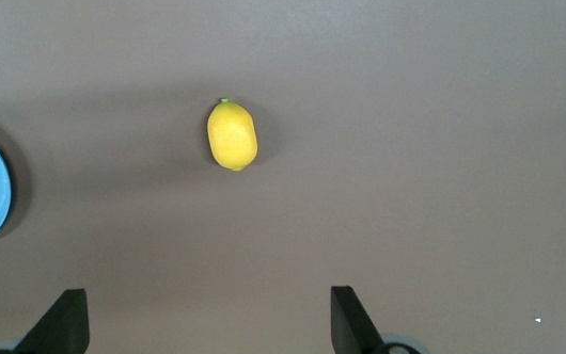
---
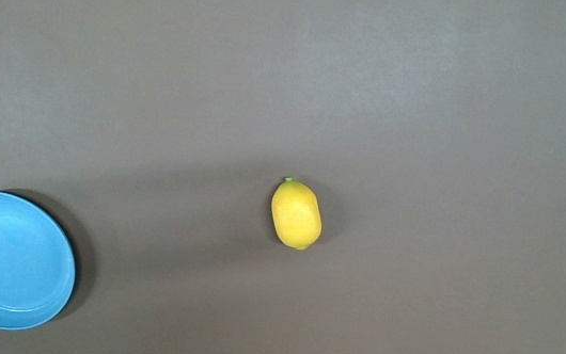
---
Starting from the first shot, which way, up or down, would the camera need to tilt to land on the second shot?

Up.

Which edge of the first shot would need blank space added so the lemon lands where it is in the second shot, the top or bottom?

Top.

